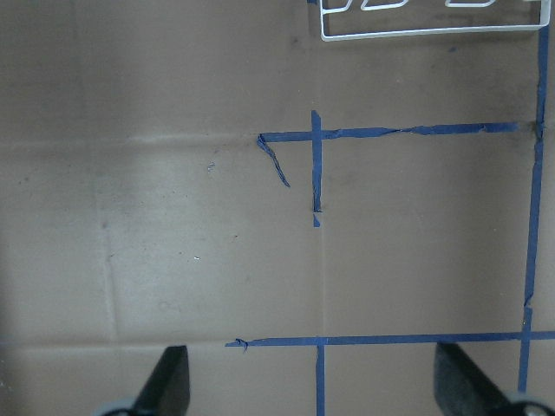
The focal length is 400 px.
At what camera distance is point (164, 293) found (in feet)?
1.559

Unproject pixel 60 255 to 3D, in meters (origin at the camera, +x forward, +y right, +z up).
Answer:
(0.471, -0.256, -0.055)

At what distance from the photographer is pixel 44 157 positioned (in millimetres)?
452

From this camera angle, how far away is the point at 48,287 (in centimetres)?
47.8

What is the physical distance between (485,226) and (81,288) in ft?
1.547

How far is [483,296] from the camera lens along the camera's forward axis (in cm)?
46.4

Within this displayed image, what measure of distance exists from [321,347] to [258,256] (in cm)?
13.4

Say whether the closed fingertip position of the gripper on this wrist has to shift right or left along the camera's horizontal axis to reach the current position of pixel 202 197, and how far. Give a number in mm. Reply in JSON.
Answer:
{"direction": "left", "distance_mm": 98}

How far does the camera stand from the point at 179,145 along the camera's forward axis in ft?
1.463

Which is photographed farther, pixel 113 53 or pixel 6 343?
pixel 6 343

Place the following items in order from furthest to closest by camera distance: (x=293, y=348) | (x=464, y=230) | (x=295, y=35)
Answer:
(x=293, y=348), (x=464, y=230), (x=295, y=35)

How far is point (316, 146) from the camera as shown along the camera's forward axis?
44.2cm

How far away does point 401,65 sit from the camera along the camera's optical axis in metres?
0.425

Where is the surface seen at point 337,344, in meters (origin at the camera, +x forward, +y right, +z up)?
(0.479, 0.069, -0.162)

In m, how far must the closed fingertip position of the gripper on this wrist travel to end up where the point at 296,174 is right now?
0.303

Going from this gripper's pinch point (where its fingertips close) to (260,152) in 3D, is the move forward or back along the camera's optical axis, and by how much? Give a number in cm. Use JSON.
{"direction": "forward", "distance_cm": 28.4}

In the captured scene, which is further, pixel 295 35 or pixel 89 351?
pixel 89 351

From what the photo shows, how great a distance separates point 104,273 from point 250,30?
0.320 m

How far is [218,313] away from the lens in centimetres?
47.8

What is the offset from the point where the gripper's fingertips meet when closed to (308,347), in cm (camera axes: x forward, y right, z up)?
(32.1, 2.3, -10.8)

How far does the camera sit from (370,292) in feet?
1.533

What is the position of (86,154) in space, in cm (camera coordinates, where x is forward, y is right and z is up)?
(45.0, -21.6, 6.0)

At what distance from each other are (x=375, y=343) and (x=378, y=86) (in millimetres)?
295

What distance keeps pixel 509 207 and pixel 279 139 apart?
10.44 inches

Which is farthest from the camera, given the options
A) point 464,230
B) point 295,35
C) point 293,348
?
point 293,348

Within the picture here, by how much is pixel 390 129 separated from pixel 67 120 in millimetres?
355

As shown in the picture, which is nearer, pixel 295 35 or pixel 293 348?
pixel 295 35
